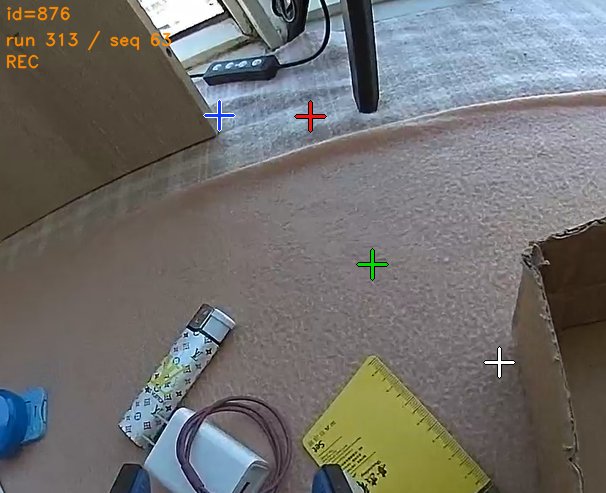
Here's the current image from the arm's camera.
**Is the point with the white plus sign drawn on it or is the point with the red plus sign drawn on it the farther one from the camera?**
The point with the red plus sign drawn on it.

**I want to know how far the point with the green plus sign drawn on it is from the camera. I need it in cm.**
21.7 centimetres.

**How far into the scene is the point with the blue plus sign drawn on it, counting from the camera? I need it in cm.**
34.0 centimetres.

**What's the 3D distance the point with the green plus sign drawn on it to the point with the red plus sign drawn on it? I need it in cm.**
13.0 centimetres.

